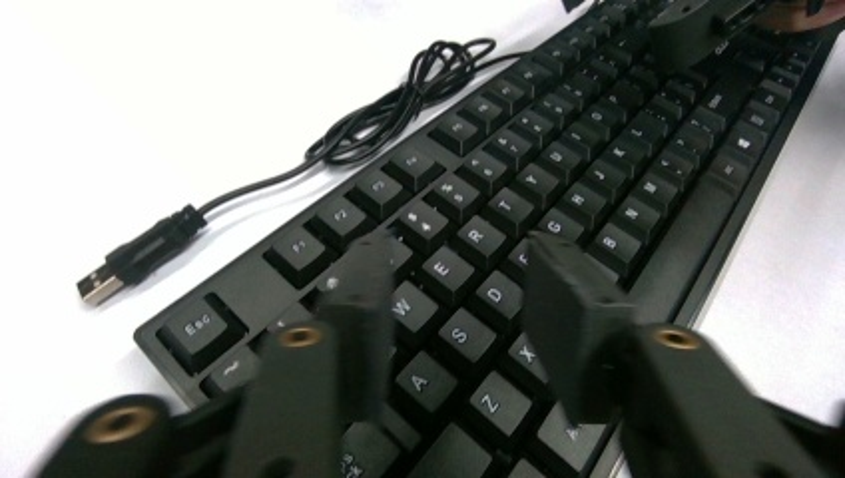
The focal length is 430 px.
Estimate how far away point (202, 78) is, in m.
0.23
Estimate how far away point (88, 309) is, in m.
0.15
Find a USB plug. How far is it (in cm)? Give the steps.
Pixel: (142, 253)
Edges: (131, 241), (150, 270)
Size in the image = sqrt((150 - 131)^2 + (270 - 241)^2) = 35 px
Actual size: about 1.2 cm
Distance = focal length * actual size / size in the image = 430 * 1.2 / 35 = 14.7 cm
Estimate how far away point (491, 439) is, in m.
0.12
